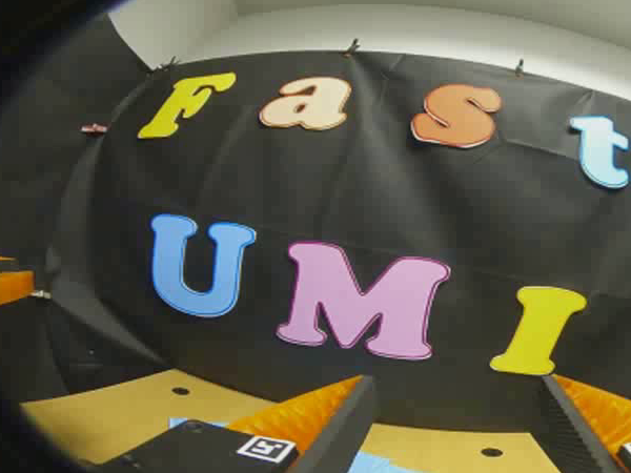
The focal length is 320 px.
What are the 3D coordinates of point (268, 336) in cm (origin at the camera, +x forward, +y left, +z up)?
(77.4, 14.0, -27.6)

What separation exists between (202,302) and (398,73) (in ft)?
2.75

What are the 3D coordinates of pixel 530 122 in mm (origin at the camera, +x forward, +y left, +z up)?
(586, -471, 333)

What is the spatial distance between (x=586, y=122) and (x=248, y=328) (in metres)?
1.06

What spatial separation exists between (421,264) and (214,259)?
0.54 m

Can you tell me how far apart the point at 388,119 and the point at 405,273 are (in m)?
0.41

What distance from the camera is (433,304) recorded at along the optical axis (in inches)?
25.11

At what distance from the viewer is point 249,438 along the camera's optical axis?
0.08 m

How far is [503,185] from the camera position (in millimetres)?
597

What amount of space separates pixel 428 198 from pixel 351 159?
0.670 feet

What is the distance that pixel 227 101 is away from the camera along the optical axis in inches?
31.56

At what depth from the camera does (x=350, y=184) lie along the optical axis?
70.6cm

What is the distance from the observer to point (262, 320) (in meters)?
0.78

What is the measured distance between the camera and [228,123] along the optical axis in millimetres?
797

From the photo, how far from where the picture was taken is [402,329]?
25.70 inches

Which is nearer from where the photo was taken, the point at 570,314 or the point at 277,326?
the point at 570,314

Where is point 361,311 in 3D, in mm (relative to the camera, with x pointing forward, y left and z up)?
(682, -97, -186)

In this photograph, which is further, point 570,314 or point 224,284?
point 224,284

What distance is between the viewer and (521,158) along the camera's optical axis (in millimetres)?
587

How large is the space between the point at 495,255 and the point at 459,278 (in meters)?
0.10
